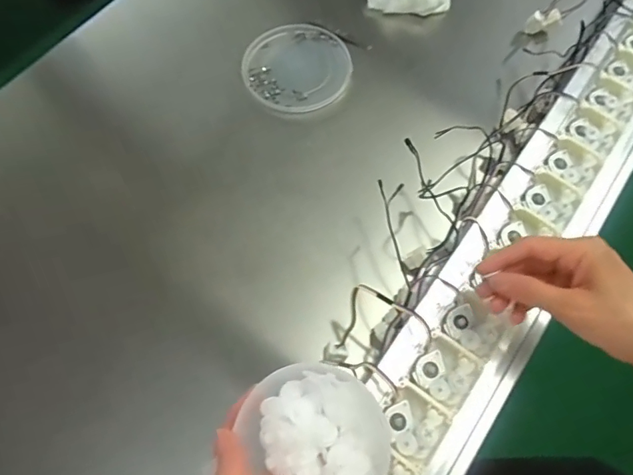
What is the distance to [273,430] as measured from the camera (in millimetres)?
309

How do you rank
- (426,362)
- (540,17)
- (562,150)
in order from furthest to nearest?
(540,17), (562,150), (426,362)

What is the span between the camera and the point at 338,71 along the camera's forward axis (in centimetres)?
71.8

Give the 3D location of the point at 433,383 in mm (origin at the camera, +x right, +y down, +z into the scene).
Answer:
(98, 122, 389)

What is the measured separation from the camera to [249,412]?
1.003 ft

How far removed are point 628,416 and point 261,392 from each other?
43.3 cm

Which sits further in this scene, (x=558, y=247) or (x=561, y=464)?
(x=561, y=464)

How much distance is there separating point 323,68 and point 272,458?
57.3 centimetres

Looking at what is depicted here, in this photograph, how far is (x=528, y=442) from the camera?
1.826 ft

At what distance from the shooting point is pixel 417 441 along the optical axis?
36.9 centimetres

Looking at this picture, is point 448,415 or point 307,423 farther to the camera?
point 448,415

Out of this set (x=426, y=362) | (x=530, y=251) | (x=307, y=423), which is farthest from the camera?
(x=426, y=362)

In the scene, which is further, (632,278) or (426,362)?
(426,362)

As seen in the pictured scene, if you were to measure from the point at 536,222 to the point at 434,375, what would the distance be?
180 mm

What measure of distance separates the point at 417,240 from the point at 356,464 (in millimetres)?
449

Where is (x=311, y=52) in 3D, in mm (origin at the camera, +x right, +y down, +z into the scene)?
(-7, -284, 731)

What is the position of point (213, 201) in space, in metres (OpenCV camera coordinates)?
(-0.196, -0.069, 0.928)

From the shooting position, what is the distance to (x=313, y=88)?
703 millimetres

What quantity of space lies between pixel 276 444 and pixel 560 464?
401 mm

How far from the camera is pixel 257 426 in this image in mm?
317

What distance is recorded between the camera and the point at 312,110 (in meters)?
0.697

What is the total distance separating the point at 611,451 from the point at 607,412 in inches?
1.67

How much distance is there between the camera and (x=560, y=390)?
541mm
